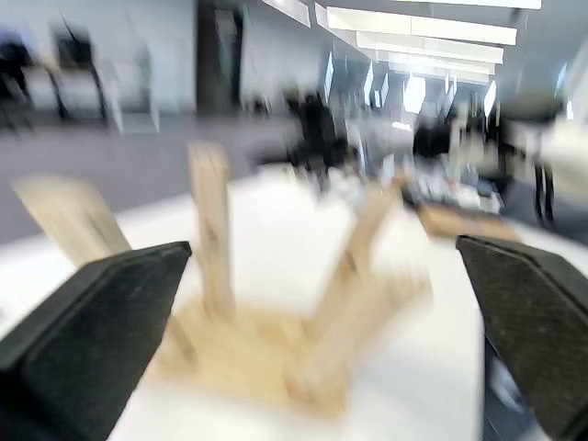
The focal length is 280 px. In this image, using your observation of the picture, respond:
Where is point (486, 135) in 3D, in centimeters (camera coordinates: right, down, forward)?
(20.2, -11.5, 32.3)

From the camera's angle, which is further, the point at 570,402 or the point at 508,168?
the point at 508,168

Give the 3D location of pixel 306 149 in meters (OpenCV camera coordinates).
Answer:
(-0.005, -0.097, 0.315)

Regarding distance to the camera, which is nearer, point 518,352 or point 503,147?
point 518,352

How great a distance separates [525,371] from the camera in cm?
6.8

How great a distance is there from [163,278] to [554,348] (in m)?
0.10

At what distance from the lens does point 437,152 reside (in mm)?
339

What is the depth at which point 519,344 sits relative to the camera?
2.72 inches

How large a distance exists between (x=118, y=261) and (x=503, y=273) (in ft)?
0.32

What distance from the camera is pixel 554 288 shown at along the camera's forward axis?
60mm

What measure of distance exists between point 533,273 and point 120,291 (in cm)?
9.7

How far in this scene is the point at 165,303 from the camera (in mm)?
85

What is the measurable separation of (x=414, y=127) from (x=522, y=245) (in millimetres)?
312

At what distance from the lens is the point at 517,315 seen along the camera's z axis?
0.07m

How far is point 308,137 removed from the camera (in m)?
0.31

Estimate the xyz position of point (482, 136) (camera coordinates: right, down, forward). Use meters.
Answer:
(0.198, -0.114, 0.323)

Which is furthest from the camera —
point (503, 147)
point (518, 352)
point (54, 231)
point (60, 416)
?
point (503, 147)

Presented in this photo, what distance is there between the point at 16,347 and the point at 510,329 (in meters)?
0.10

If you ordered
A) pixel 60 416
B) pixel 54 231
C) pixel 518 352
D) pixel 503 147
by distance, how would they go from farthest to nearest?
pixel 503 147
pixel 54 231
pixel 518 352
pixel 60 416

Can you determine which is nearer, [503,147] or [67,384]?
[67,384]

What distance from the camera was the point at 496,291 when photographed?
0.08m

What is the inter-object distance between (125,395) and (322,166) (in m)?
0.28

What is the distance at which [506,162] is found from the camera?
1.063ft
